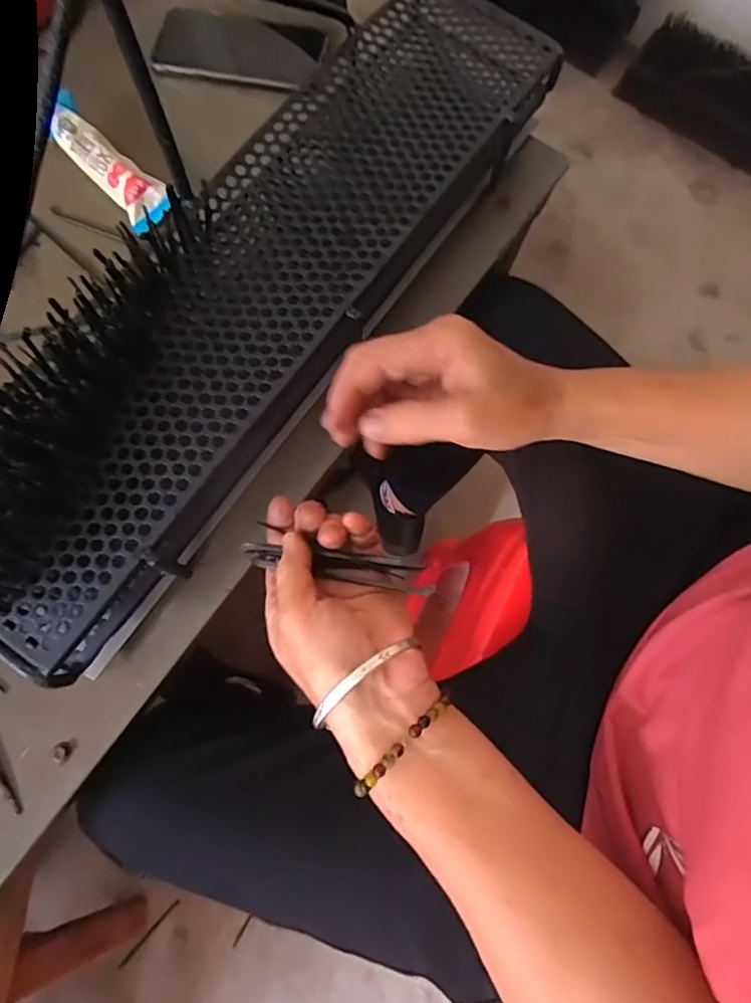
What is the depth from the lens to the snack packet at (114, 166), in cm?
48.8
